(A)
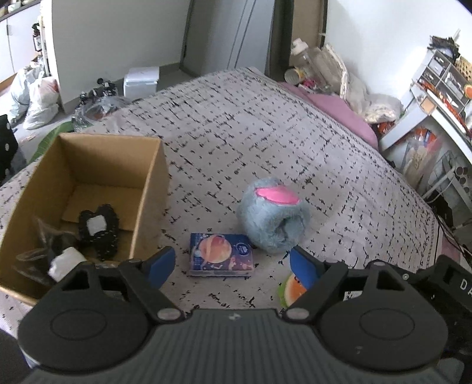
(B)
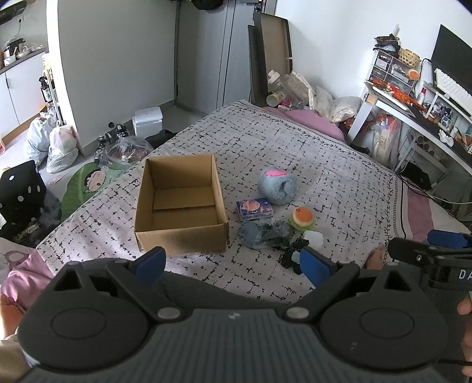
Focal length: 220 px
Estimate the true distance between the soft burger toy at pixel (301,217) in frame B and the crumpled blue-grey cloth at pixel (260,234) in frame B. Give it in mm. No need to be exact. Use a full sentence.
The direct distance between the soft burger toy at pixel (301,217) in frame B and the crumpled blue-grey cloth at pixel (260,234) in frame B works out to 102 millimetres.
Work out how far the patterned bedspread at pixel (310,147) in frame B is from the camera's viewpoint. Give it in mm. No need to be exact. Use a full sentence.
The distance from the camera to the patterned bedspread at pixel (310,147) in frame B is 693 millimetres.
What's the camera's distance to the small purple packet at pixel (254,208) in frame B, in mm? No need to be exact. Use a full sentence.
The camera is separated from the small purple packet at pixel (254,208) in frame B by 465 millimetres.
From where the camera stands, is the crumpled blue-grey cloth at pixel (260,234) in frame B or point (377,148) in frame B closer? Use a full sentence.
Of the crumpled blue-grey cloth at pixel (260,234) in frame B and point (377,148) in frame B, the lower depth value goes to the crumpled blue-grey cloth at pixel (260,234) in frame B.
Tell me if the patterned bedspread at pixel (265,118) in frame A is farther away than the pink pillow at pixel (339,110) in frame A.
no
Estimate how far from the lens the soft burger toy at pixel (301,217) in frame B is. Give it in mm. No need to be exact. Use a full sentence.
The image puts the soft burger toy at pixel (301,217) in frame B at a depth of 445 millimetres.
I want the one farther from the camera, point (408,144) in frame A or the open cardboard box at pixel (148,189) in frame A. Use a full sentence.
From the camera's viewpoint, the farther of point (408,144) in frame A and the open cardboard box at pixel (148,189) in frame A is point (408,144) in frame A.
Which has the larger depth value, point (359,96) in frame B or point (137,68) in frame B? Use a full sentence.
Between point (137,68) in frame B and point (359,96) in frame B, the one that lies farther from the camera is point (137,68) in frame B.
